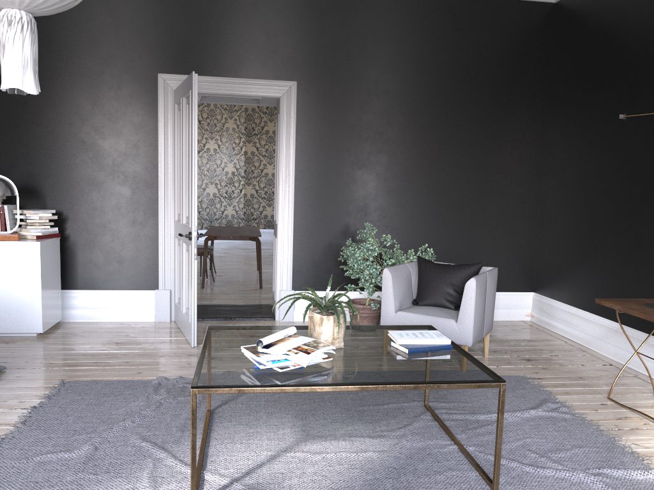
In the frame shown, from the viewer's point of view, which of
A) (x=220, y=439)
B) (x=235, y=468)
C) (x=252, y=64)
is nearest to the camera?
(x=235, y=468)

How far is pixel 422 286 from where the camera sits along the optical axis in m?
4.86

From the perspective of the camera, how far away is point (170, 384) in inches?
158

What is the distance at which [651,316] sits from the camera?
11.5 ft

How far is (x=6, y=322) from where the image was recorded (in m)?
5.13

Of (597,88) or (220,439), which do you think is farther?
(597,88)

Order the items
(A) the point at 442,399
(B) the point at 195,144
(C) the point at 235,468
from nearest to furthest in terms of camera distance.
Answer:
(C) the point at 235,468
(A) the point at 442,399
(B) the point at 195,144

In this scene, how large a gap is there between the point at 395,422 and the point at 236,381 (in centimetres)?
137

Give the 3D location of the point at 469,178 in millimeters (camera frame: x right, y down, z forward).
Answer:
(1571, -863, 6260)

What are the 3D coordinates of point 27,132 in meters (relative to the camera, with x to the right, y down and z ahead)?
(-2.94, -1.22, 5.57)

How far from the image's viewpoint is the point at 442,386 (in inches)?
103

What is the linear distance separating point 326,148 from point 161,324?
2.51 m

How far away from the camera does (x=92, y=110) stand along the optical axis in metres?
5.63

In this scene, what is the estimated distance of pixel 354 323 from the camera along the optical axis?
5.52 m

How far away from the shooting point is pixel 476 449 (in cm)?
318

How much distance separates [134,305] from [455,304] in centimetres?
330

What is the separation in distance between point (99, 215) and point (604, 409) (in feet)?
15.9

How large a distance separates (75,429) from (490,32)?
5.48 m

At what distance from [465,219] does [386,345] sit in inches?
136

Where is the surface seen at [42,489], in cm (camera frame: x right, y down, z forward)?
(-132, 108, 263)

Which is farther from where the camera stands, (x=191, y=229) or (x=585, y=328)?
(x=585, y=328)

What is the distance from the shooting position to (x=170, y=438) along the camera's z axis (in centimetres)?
320

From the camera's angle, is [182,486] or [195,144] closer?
[182,486]
